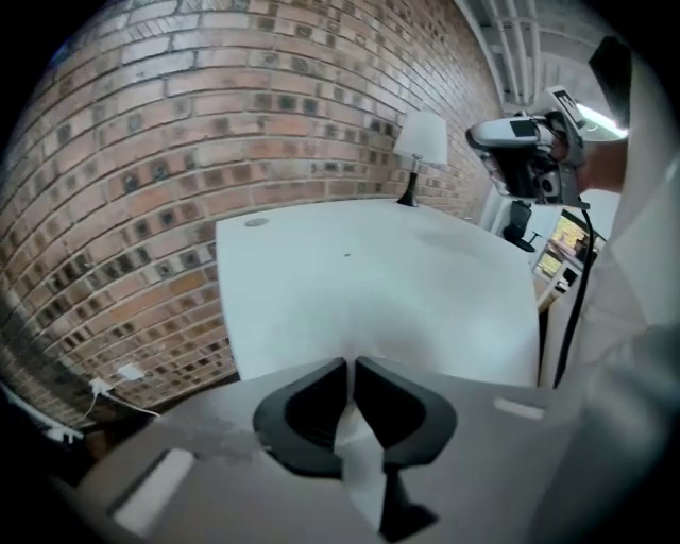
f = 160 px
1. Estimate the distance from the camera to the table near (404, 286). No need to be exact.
Approximately 8 inches.
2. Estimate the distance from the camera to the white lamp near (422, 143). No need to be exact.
Approximately 17 inches.
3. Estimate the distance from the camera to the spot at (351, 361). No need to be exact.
Approximately 5 inches.
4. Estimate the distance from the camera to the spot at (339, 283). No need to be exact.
Approximately 7 inches.
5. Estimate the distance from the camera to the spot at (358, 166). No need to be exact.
Approximately 20 inches.
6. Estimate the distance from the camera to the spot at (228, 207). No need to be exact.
Approximately 13 inches.
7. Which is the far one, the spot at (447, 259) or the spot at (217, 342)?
The spot at (217, 342).
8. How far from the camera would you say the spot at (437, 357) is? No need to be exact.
Approximately 5 inches.
